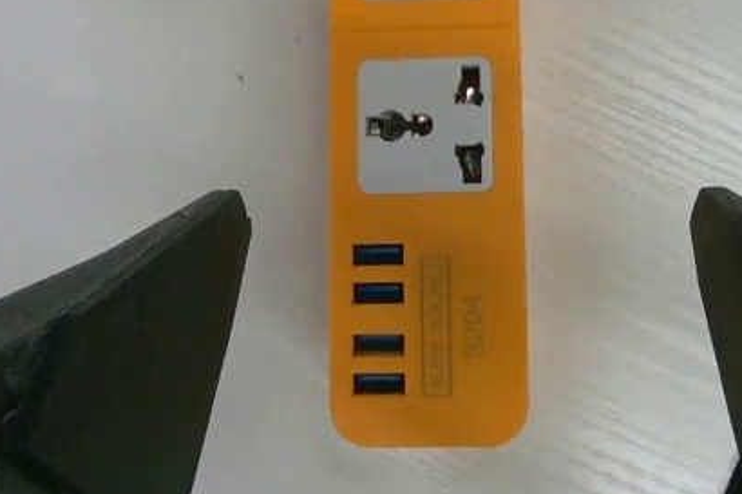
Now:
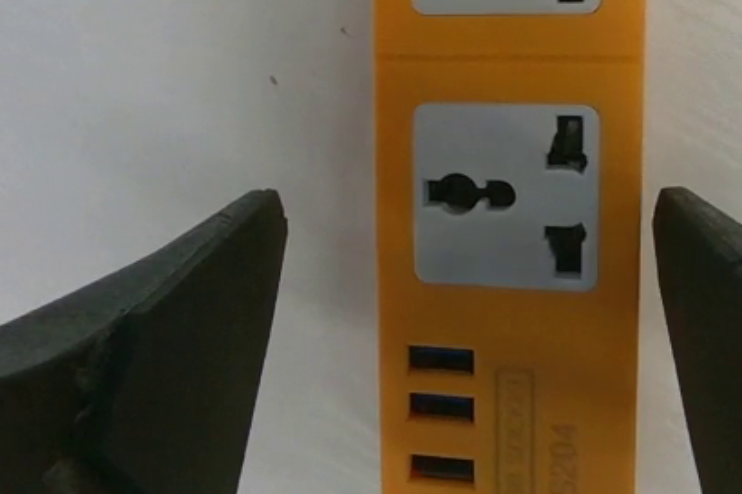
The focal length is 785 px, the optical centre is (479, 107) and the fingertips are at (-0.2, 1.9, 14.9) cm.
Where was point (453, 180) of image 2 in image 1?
[387, 115]
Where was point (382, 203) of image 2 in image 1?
[335, 136]
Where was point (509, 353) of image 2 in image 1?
[430, 244]
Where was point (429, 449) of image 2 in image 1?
[368, 329]
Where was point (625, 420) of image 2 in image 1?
[518, 289]
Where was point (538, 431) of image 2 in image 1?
[453, 304]
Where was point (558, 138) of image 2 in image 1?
[462, 82]
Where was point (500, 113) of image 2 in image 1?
[421, 65]
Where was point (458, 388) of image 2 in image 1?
[391, 275]
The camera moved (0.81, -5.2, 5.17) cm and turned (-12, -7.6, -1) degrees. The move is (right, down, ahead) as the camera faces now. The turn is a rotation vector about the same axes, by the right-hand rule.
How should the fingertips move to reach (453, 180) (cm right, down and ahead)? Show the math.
Same point in image 1: (387, 115)
Lens distortion: small
Without the rotation = (387, 115) rotated by (12, 7.6, 1) degrees = (492, -52)
Disparity in y = -52 − 180 = -232 px
Pixels from centre = -52 − 107 = -159 px
Depth = (focal length × move down − pixels from centre × move ahead) ÷ disparity = (785 × (-5.2) − (-159) × 5.17) ÷ (-232) = (-4082 − (-822.03)) ÷ (-232) = -3259.97 ÷ (-232) = 14.1 cm
Right of the camera = (x − centre x) × depth ÷ focal length = (453 − 479) × 14.1 ÷ 785 = -0.5 cm
Down from the camera = (y − centre y) × depth ÷ focal length = (180 − 107) × 14.1 ÷ 785 = 1.3 cm
Offset = (right, down, depth) − fingertips = (-0.5, 1.3, 14.1) − (-0.2, 1.9, 14.9) = (-0.3, -0.6, -0.8) cm
Is that point where the fingertips would close? yes
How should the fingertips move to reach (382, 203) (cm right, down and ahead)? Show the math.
Same point in image 1: (335, 136)
Lens distortion: small
Without the rotation = (335, 136) rotated by (12, 7.6, 1) degrees = (441, -31)
Disparity in y = -31 − 203 = -234 px
Pixels from centre = -31 − 107 = -138 px
Depth = (focal length × move down − pixels from centre × move ahead) ÷ disparity = (785 × (-5.2) − (-138) × 5.17) ÷ (-234) = (-4082 − (-713.46)) ÷ (-234) = -3368.54 ÷ (-234) = 14.4 cm
Right of the camera = (x − centre x) × depth ÷ focal length = (382 − 479) × 14.4 ÷ 785 = -1.8 cm
Down from the camera = (y − centre y) × depth ÷ focal length = (203 − 107) × 14.4 ÷ 785 = 1.8 cm
Offset = (right, down, depth) − fingertips = (-1.8, 1.8, 14.4) − (-0.2, 1.9, 14.9) = (-1.6, -0.1, -0.5) cm
Is that point where the fingertips would close? yes
